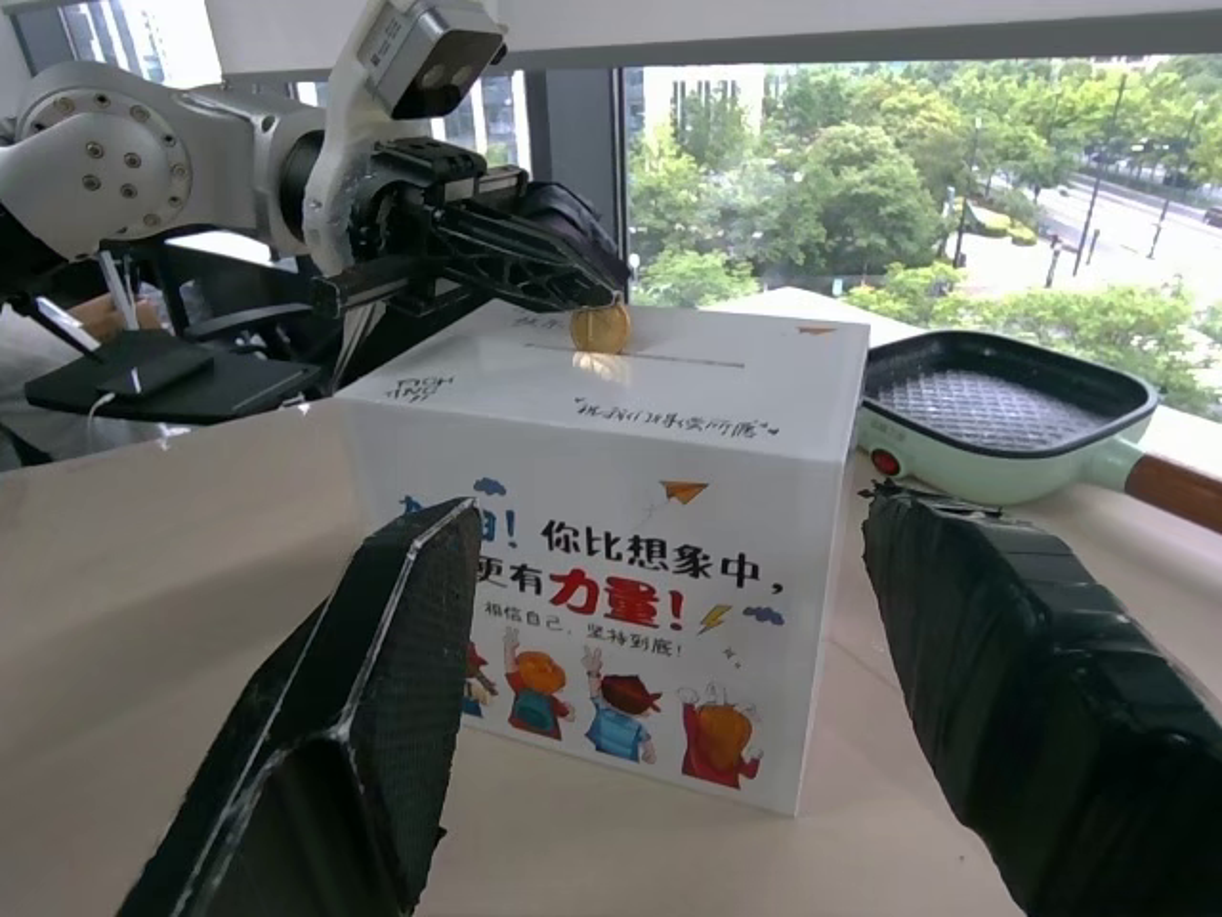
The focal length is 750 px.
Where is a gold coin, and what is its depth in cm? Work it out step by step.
Location: (600, 327)
Opposite edges: (573, 342), (631, 317)
Apparent span = sqrt((631 - 573)^2 + (342 - 317)^2) = 63 px
Actual span: about 2.3 cm
Distance = focal length * actual span / apparent span = 750 * 2.3 / 63 = 27.4 cm
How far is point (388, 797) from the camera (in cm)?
6.6
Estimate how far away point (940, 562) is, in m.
0.081
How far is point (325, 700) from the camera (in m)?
0.062
